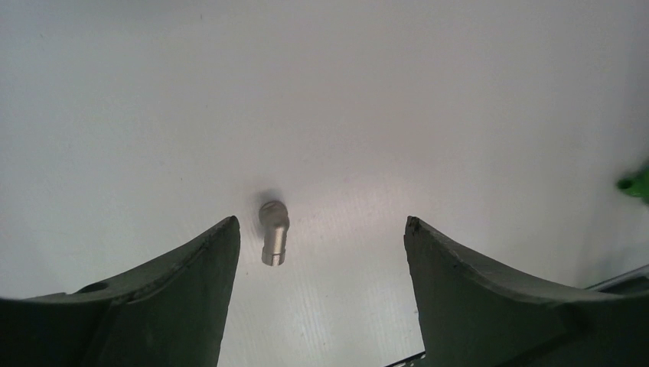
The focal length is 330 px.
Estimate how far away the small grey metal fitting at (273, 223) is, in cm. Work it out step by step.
Real span ≈ 5.5 cm
Edges: (272, 201), (277, 265)
Span in the image = sqrt((277 - 272)^2 + (265 - 201)^2) = 64 px
Distance from the camera = focal length * real span / span in the image = 330 * 5.5 / 64 = 28.4 cm
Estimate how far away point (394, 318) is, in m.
0.382
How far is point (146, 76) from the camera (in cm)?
23.5
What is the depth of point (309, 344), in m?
0.362
